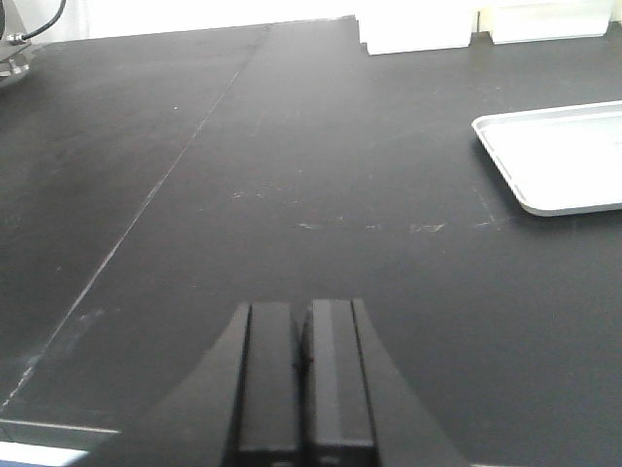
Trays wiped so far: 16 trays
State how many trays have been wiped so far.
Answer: So far, 16 trays have been wiped.
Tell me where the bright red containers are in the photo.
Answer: The containers are white, not red.
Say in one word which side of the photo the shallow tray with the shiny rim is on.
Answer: Right
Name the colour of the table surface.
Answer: Black
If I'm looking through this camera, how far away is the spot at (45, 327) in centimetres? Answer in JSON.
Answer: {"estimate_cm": 31.4}
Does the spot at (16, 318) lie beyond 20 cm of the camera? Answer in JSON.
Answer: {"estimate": true}
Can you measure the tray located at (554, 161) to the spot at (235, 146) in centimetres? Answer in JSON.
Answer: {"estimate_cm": 28.6}
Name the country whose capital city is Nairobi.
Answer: Kenya
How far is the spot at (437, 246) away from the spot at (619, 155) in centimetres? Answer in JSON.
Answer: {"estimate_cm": 17.3}
